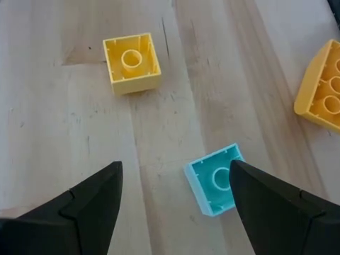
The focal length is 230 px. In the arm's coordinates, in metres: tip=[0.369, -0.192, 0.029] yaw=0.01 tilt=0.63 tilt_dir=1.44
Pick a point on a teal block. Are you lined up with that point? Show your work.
Teal block: pixel (213, 182)
Spot straight below the gripper: (166, 176)
Offset right in the image ≈ 0.024 m
Offset up in the image ≈ -0.004 m
Image right, in the arm's axes = (cos(yaw), sin(yaw)) = (cos(0.01), sin(0.01)) = (1.000, 0.010)
Image up, in the arm's axes = (-sin(yaw), cos(yaw)) = (-0.010, 1.000)
Move = offset right · image right + offset up · image up = 0.024 · (1.000, 0.010) + (-0.004) · (-0.010, 1.000) = (0.024, -0.004) m
Goal = tip + move = (0.369, -0.192) + (0.024, -0.004) = (0.393, -0.196) m
Distance to move = √(0.024² + (-0.004)²) = 0.024 m
Lined up (within 0.02 m)? 0.024 ≥ 0.02, so no
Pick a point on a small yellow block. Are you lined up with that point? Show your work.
Small yellow block: pixel (132, 64)
Spot straight below the gripper: (166, 176)
Offset right in the image ≈ -0.023 m
Offset up in the image ≈ 0.071 m
Image right, in the arm's axes = (cos(yaw), sin(yaw)) = (cos(0.01), sin(0.01)) = (1.000, 0.010)
Image up, in the arm's axes = (-sin(yaw), cos(yaw)) = (-0.010, 1.000)
Move = offset right · image right + offset up · image up = -0.023 · (1.000, 0.010) + 0.071 · (-0.010, 1.000) = (-0.024, 0.071) m
Goal = tip + move = (0.369, -0.192) + (-0.024, 0.071) = (0.345, -0.121) m
Distance to move = √((-0.024)² + 0.071²) = 0.075 m
Lined up (within 0.02 m)? 0.075 ≥ 0.02, so no
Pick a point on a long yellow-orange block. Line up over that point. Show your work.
Long yellow-orange block: pixel (333, 86)
Spot straight below the gripper: (166, 176)
Offset right in the image ≈ 0.115 m
Offset up in the image ≈ 0.061 m
Image right, in the arm's axes = (cos(yaw), sin(yaw)) = (cos(0.01), sin(0.01)) = (1.000, 0.010)
Image up, in the arm's axes = (-sin(yaw), cos(yaw)) = (-0.010, 1.000)
Move = offset right · image right + offset up · image up = 0.115 · (1.000, 0.010) + 0.061 · (-0.010, 1.000) = (0.114, 0.062) m
Goal = tip + move = (0.369, -0.192) + (0.114, 0.062) = (0.483, -0.130) m
Distance to move = √(0.114² + 0.062²) = 0.130 m
Lined up before moving (within 0.02 m)? 0.130 ≥ 0.02, so no
